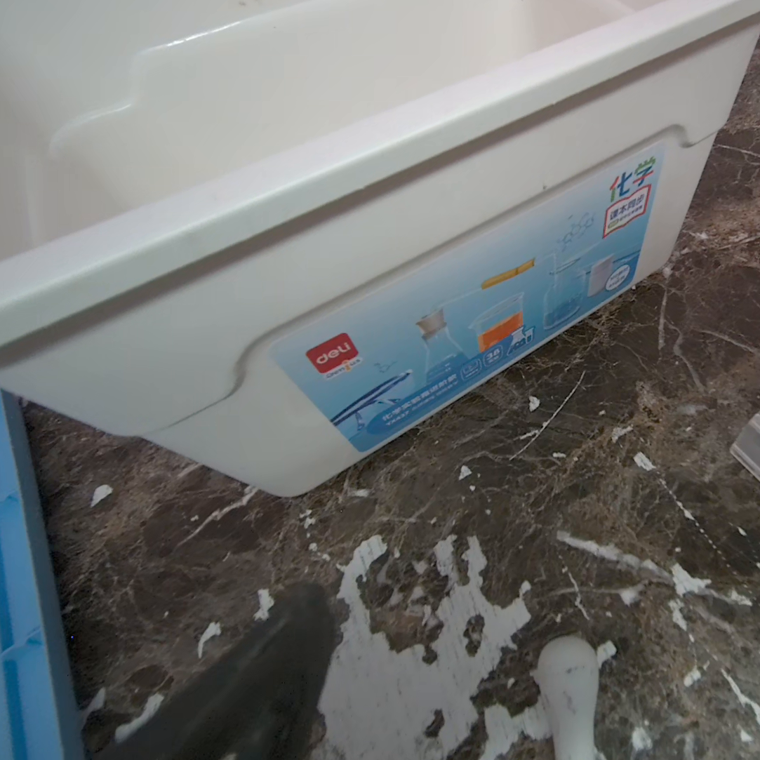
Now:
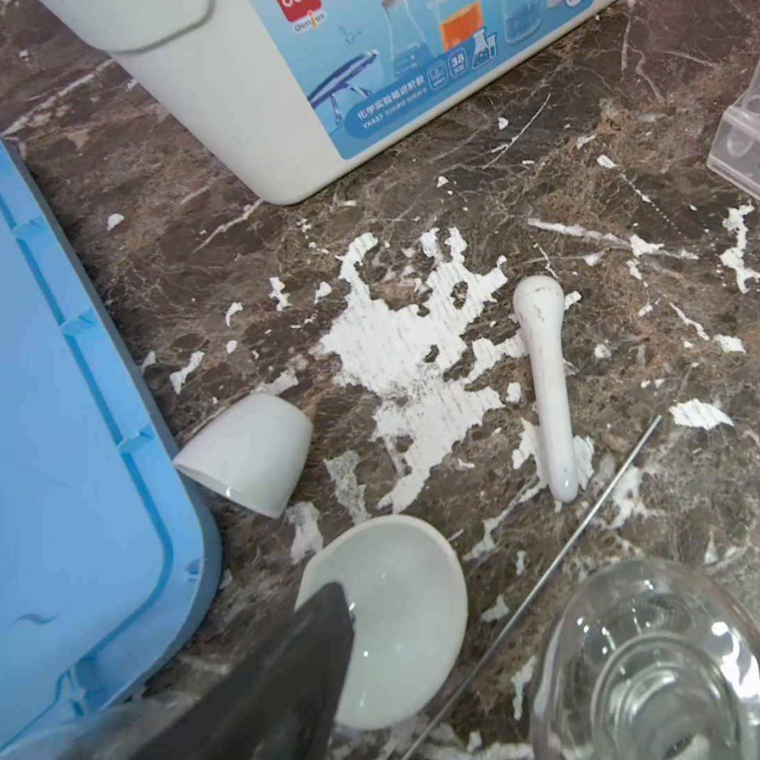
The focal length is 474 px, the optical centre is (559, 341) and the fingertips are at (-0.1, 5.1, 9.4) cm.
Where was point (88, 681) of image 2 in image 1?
out of view
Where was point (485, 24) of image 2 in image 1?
[525, 323]
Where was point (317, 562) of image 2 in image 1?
out of view
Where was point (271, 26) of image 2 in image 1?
[301, 380]
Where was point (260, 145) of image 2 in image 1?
[268, 462]
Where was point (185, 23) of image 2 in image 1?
[206, 404]
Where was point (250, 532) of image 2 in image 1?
out of view
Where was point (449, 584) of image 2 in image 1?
out of view
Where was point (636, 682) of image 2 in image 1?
out of view
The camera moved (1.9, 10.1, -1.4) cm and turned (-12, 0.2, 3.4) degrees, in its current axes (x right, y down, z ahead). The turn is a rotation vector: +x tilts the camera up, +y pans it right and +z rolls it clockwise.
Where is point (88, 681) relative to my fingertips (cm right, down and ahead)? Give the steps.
In image 1: out of view, so can't triangulate
Depth ≈ 18.5 cm
Right of the camera ≈ -18.4 cm
Down from the camera ≈ 12.5 cm
Offset = (right, down, depth) - fingertips = (-18.4, 12.5, 18.5) - (-0.1, 5.1, 9.4) = (-18.3, 7.4, 9.1) cm
Would closing now pinch that exact spot? no
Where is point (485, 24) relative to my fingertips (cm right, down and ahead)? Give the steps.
In image 1: (525, 323)
Lens distortion: small, but non-square pixels can throw off triangulation
Depth ≈ 25.5 cm
Right of the camera ≈ -3.9 cm
Down from the camera ≈ -16.0 cm
Offset = (right, down, depth) - fingertips = (-3.9, -16.0, 25.5) - (-0.1, 5.1, 9.4) = (-3.8, -21.1, 16.1) cm
Would closing now pinch that exact spot? no
